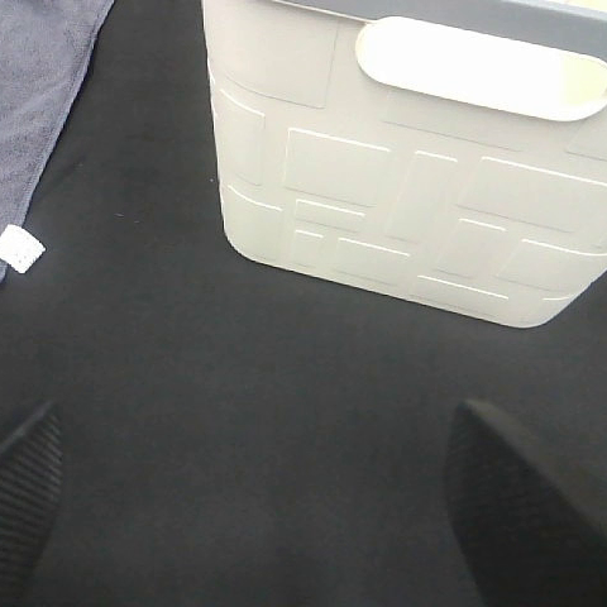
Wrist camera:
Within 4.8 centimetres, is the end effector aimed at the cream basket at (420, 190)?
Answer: no
